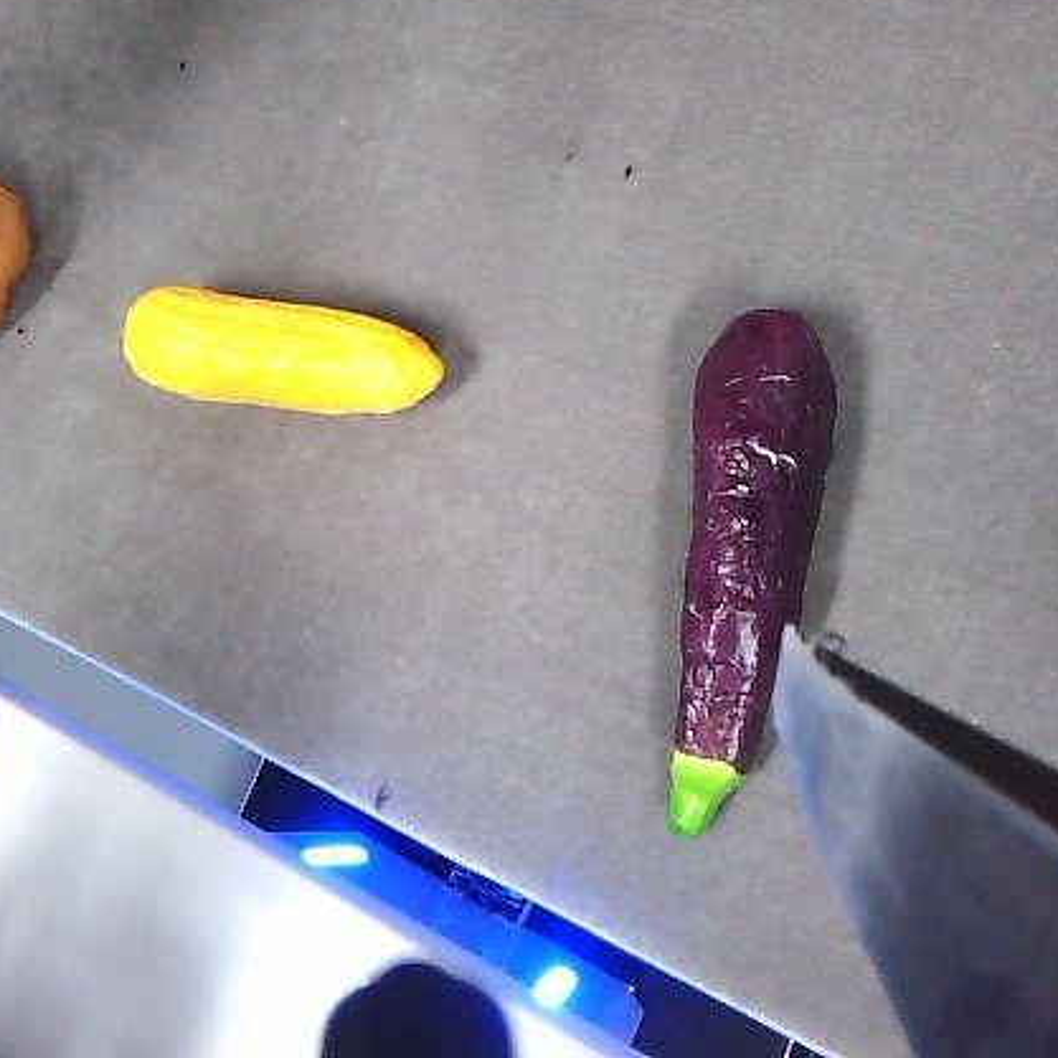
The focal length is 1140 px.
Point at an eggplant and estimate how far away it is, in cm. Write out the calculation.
Pixel: (752, 526)
Opposite edges: (740, 789), (770, 310)
Size in the image = sqrt((770 - 740)**2 + (789 - 310)**2) = 480 px
Real size ~ 15.2 cm
Distance = focal length * real size / size in the image = 1140 * 15.2 / 480 = 36.1 cm
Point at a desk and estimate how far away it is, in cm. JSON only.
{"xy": [457, 97], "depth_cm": 46.1}
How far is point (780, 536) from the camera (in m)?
0.350
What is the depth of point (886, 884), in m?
0.093
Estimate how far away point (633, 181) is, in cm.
42.7
